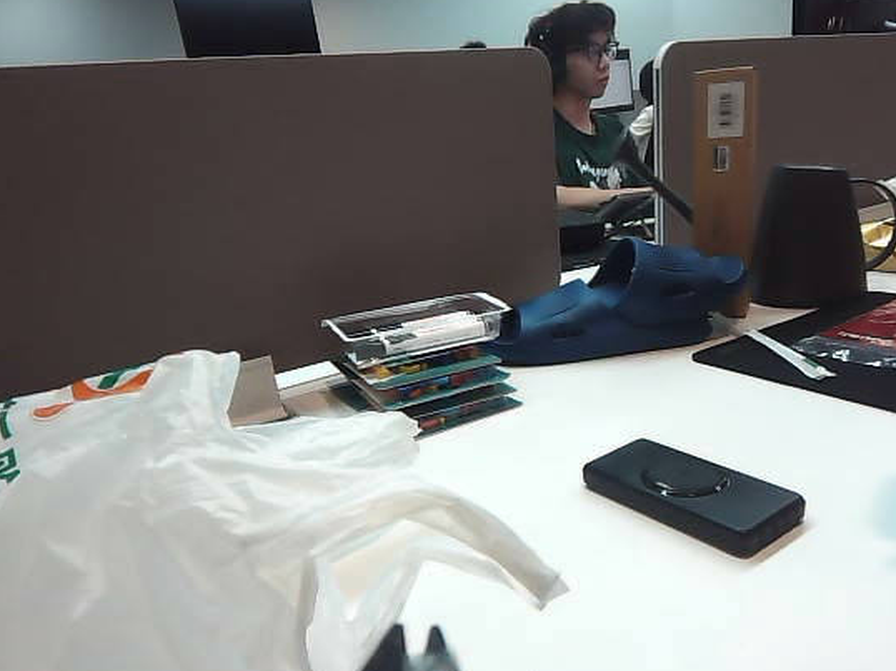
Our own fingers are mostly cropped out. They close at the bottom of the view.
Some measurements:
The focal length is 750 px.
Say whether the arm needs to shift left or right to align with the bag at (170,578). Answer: Left
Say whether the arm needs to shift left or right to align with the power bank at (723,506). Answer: Right
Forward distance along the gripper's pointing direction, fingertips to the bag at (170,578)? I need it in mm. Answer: 123 mm
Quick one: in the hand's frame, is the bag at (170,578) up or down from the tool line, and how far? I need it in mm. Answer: Down: 113 mm
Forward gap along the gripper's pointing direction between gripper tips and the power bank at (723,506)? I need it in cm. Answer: 31.0 cm
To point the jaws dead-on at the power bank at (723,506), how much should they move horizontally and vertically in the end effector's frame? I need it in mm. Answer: Right: 156 mm, then down: 240 mm
